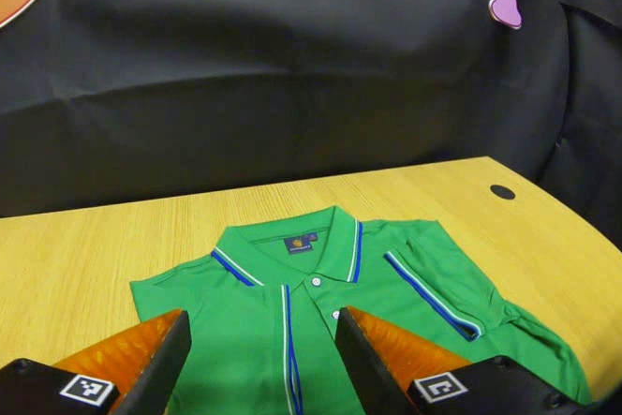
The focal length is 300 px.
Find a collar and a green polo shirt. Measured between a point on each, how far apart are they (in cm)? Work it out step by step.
Collar: pixel (246, 260), depth ≈ 28.4 cm
Green polo shirt: pixel (280, 293), depth ≈ 25.0 cm
Offset across the image ≈ 4.1 cm
Depth offset = 28.4 − 25.0 = 3.4 cm
Distance = √(offset across the image² + depth offset²) = √(4.1² + 3.4²) = 5.3 cm
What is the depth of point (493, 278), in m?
0.24
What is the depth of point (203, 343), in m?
0.20
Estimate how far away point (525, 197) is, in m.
0.39
